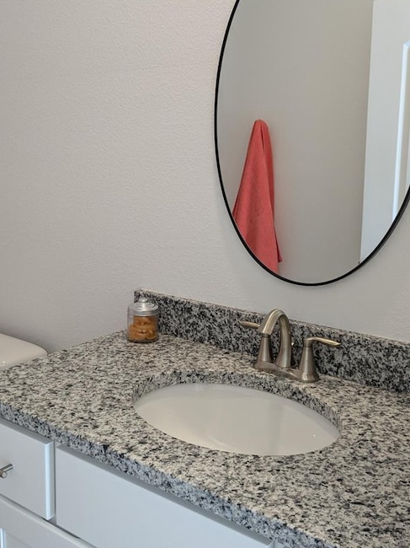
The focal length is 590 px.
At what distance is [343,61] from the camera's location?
3.53 ft

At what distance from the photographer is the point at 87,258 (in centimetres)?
154

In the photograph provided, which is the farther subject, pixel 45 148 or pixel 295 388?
pixel 45 148

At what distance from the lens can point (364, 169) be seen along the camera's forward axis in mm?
1078

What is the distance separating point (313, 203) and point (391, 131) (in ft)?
0.64

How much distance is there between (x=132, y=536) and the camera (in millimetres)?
848

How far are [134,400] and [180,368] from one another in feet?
0.44

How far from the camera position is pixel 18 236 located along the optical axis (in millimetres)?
1716

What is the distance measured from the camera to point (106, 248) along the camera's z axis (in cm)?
150

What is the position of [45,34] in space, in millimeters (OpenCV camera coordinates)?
(-431, -643, 1545)

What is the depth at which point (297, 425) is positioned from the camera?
1.06 metres

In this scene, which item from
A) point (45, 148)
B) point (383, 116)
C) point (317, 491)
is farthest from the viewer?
point (45, 148)

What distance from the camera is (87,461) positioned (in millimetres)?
894

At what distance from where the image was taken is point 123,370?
44.2 inches

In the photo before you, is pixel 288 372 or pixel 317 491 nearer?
pixel 317 491

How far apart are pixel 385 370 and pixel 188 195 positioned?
1.84 ft

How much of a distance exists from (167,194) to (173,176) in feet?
0.15

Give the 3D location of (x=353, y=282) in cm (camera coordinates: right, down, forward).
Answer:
(28, 2, 112)

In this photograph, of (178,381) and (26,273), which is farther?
(26,273)

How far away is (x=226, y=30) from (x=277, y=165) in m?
0.31

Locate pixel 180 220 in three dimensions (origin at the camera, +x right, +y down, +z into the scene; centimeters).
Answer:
(-6, -12, 135)

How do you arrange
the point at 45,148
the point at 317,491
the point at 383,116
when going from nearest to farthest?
the point at 317,491 → the point at 383,116 → the point at 45,148

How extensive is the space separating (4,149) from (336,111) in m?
1.04
